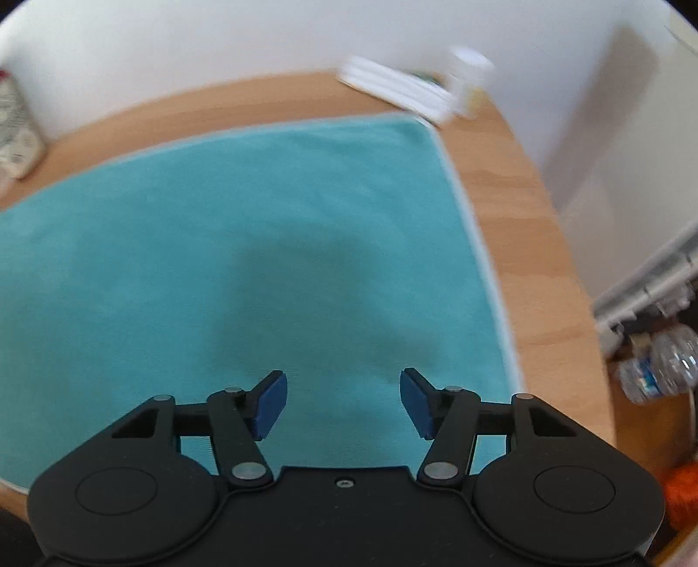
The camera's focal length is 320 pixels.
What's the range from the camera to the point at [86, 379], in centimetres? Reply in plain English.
The camera is 17.9 cm from the point at [86, 379].

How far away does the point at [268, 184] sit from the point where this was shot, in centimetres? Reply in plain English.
The point at [268, 184] sits about 24.0 cm away.

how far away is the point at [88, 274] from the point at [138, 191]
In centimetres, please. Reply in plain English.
Roughly 8.2 cm.

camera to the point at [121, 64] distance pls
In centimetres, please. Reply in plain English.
25.2 cm or so.

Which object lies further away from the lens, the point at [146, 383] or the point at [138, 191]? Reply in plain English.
the point at [138, 191]

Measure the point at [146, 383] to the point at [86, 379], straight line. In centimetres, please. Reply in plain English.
Around 5.6 cm, point to point.

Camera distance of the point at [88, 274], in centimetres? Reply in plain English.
20.7 cm.

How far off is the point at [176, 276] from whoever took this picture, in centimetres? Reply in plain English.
Estimated at 20.9 cm.

